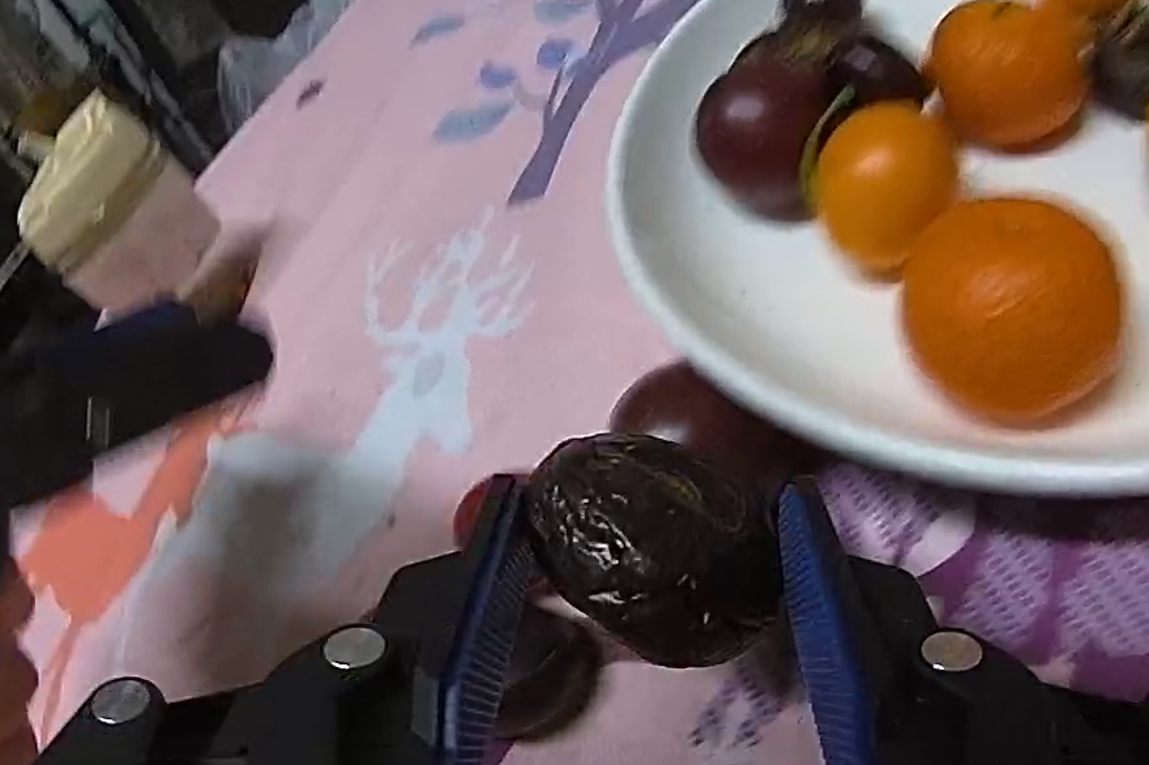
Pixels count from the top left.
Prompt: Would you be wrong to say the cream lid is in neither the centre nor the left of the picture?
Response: yes

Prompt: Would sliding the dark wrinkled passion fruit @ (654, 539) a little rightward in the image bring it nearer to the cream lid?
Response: no

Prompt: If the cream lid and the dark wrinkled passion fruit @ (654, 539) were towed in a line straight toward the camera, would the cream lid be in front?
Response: no

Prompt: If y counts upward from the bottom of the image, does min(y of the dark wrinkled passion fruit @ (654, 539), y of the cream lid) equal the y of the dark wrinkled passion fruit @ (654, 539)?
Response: yes

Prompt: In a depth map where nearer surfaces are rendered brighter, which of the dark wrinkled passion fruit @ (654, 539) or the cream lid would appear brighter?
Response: the dark wrinkled passion fruit

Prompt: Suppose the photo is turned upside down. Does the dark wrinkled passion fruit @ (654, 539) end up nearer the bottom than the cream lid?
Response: no

